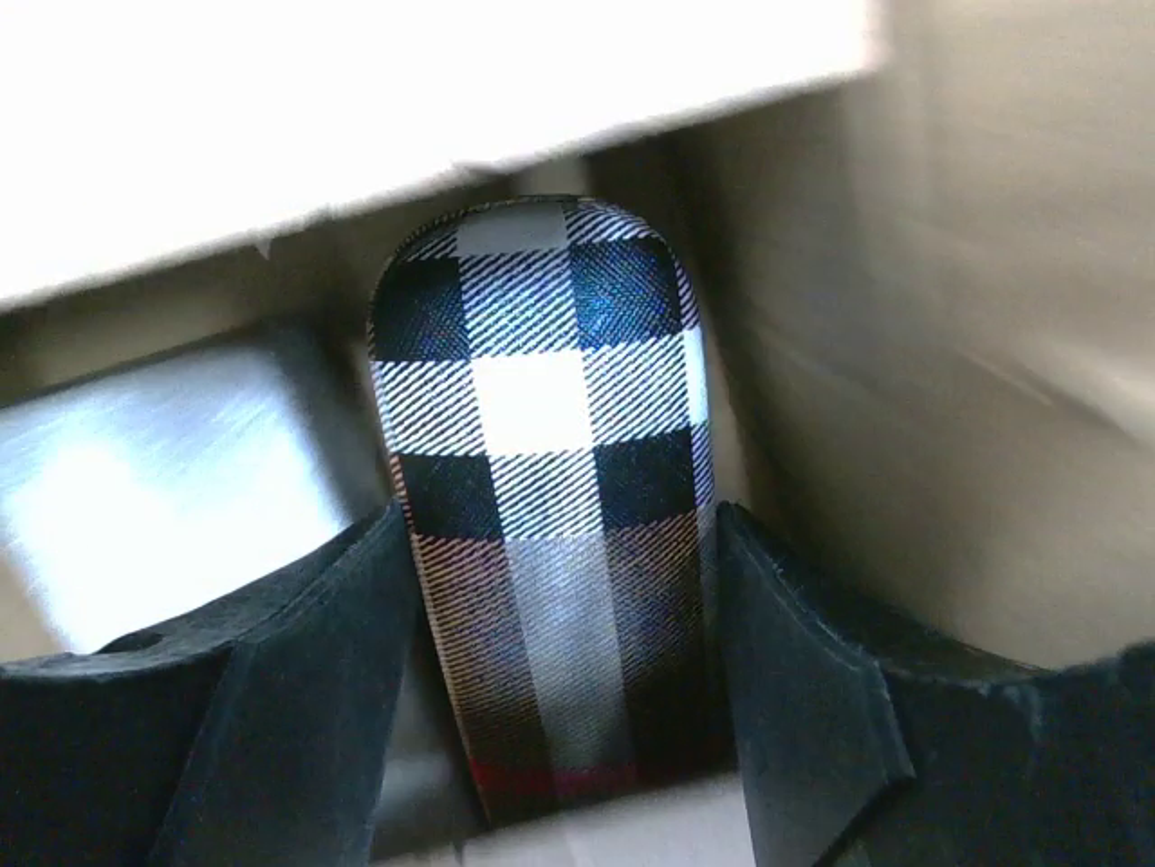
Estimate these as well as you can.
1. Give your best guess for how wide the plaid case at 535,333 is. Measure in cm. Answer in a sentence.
The width across the plaid case at 535,333 works out to 6.0cm.
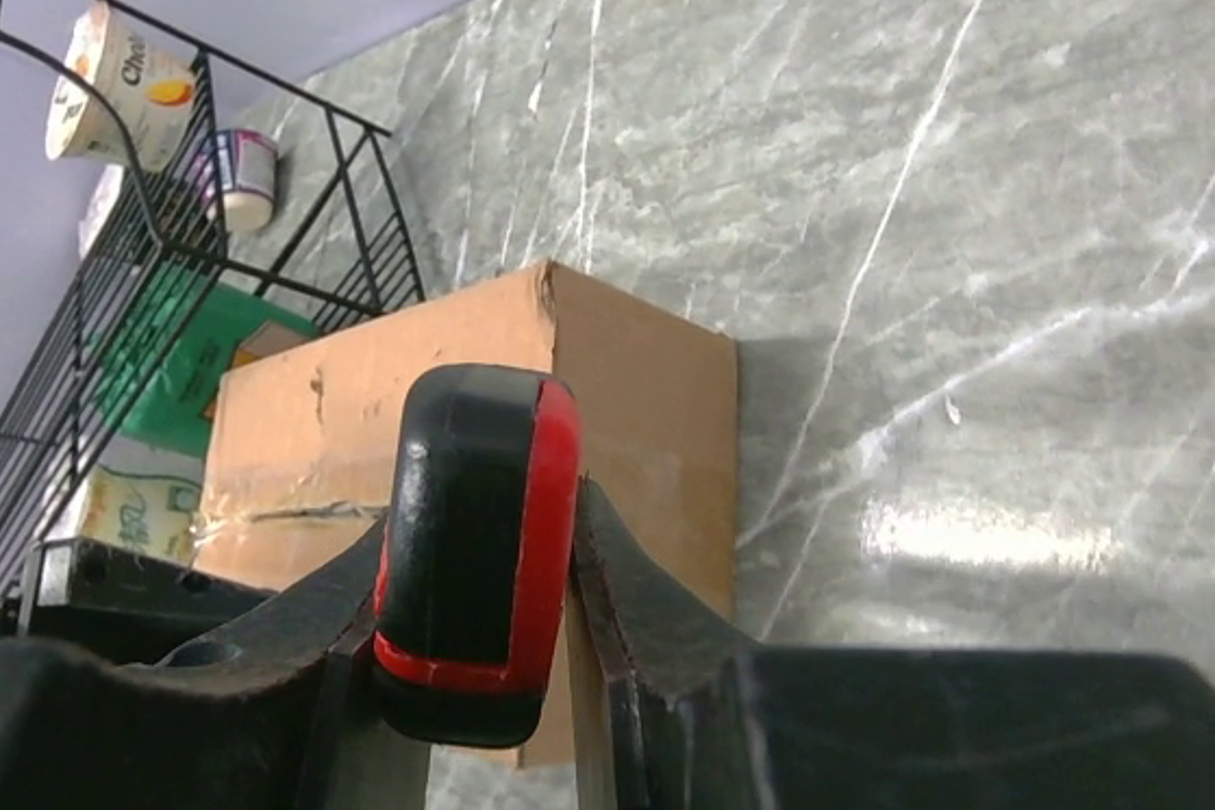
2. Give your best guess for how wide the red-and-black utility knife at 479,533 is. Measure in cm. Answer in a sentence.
The width across the red-and-black utility knife at 479,533 works out to 1.9cm.
